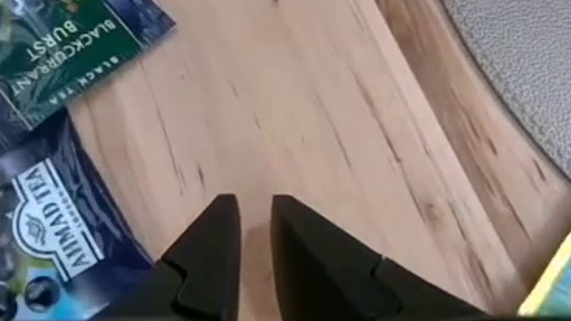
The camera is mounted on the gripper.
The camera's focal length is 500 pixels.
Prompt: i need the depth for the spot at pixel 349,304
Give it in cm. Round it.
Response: It's about 7 centimetres away.

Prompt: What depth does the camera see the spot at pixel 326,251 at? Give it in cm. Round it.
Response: 8 centimetres or so.

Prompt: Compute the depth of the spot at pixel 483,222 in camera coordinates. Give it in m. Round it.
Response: The depth is 0.16 metres.

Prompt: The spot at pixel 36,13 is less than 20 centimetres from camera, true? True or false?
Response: True

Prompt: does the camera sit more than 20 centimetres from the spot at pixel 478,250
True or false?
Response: False

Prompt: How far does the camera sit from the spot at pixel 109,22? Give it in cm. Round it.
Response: About 15 centimetres from the camera.

